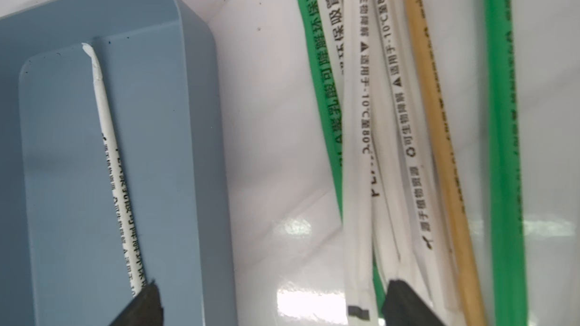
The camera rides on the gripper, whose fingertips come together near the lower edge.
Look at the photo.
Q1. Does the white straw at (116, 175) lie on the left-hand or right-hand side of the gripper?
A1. Left

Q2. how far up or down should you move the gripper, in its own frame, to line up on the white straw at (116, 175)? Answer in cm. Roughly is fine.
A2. Down by 2 cm

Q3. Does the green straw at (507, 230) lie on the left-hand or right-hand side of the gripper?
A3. Right

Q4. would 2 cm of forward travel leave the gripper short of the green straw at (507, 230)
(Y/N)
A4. Y

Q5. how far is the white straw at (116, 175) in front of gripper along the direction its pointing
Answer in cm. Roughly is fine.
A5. About 10 cm

